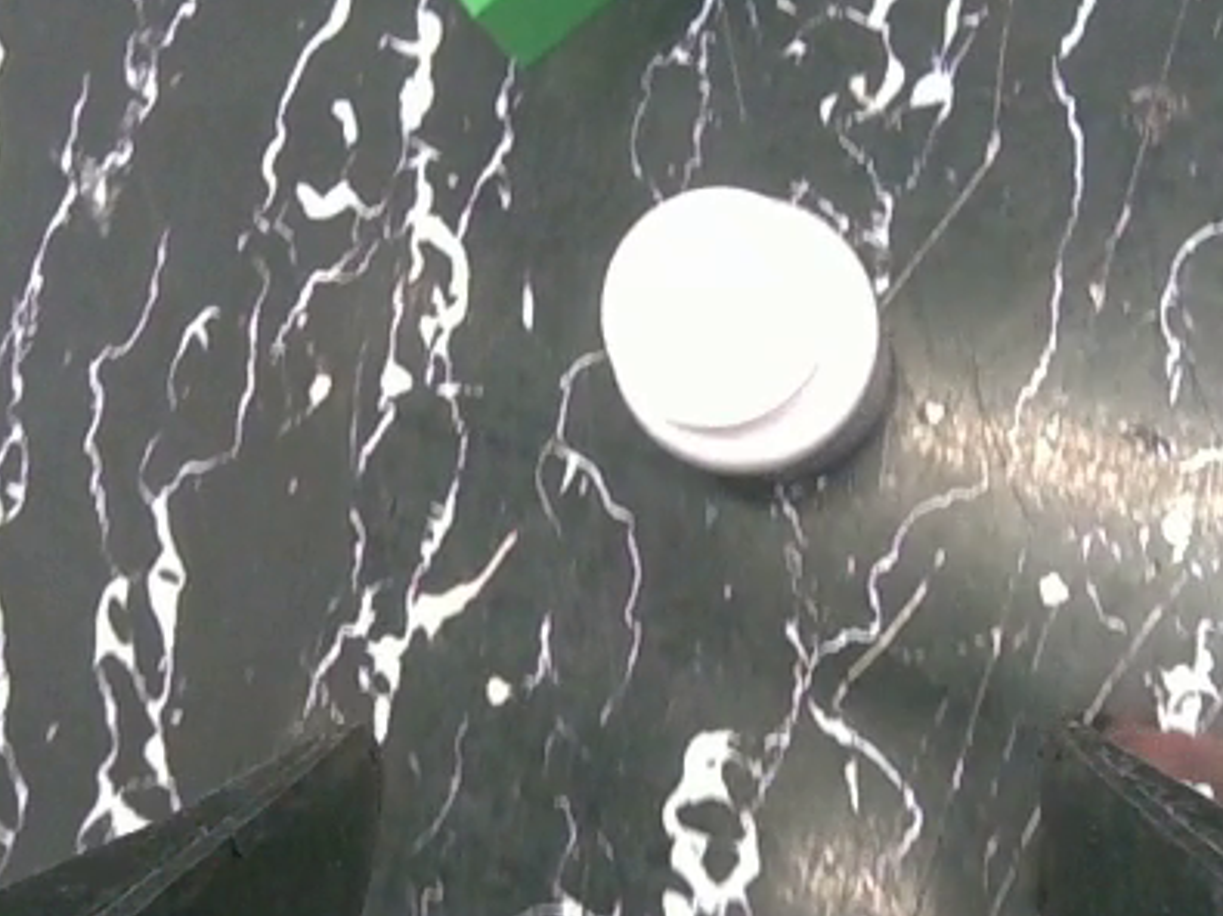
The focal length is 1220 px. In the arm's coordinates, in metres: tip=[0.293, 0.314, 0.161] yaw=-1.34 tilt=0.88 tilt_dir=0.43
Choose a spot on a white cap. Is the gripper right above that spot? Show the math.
White cap: pixel (738, 320)
Spot straight below the gripper: (845, 680)
Error right in the picture ~ -0.007 m
Error up in the picture ~ 0.065 m
Picture right, in the arm's axes = (cos(yaw), sin(yaw)) = (cos(-1.34), sin(-1.34)) = (0.229, -0.973)
Picture up, in the arm's axes = (-sin(yaw), cos(yaw)) = (0.973, 0.229)
Move = error right * picture right + error up * picture up = -0.007 * (0.229, -0.973) + 0.065 * (0.973, 0.229) = (0.062, 0.022) m
Goal = tip + move = (0.293, 0.314) + (0.062, 0.022) = (0.355, 0.336) m
Length of the move = sqrt(0.062**2 + 0.022**2) = 0.066 m
Lined up (within 0.02 m)? 0.066 >= 0.02, so no
